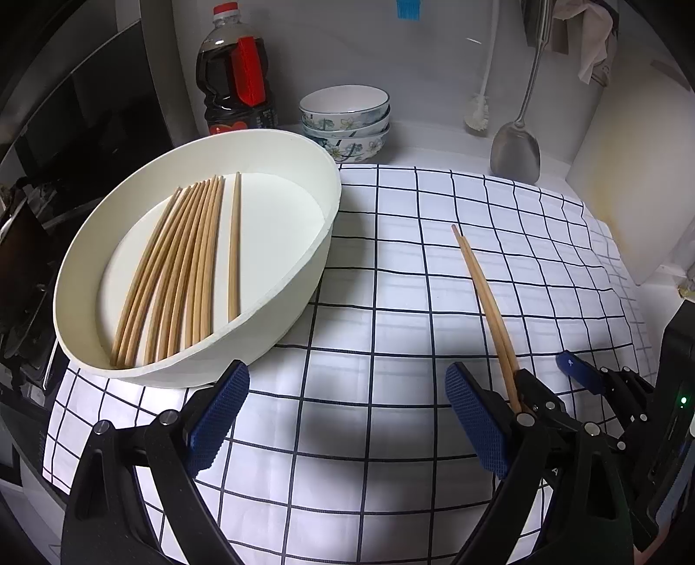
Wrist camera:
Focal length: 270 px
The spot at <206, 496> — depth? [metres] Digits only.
0.12
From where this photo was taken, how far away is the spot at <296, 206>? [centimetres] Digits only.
25
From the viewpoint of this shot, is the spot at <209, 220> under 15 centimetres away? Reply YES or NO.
NO
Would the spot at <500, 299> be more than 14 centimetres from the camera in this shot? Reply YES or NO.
YES
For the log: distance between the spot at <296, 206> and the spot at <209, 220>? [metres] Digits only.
0.09
